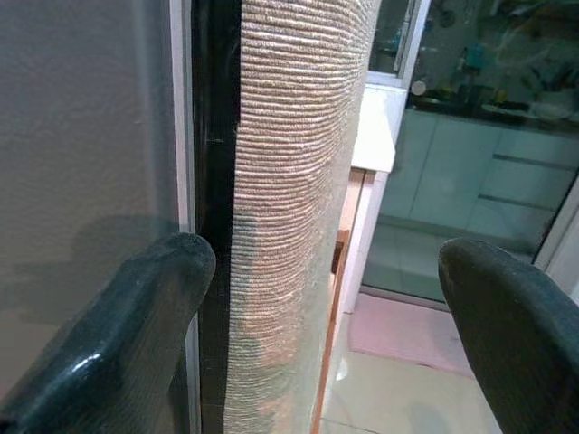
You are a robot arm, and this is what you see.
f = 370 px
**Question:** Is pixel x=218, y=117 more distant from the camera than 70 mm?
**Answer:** yep

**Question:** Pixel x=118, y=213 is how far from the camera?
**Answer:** ~10.4 cm

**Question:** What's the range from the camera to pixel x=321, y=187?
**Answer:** ~11.8 cm

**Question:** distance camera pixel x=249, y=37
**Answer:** ~8.1 cm

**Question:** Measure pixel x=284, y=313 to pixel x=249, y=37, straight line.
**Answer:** ~9.1 cm

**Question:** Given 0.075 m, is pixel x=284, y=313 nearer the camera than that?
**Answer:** nope

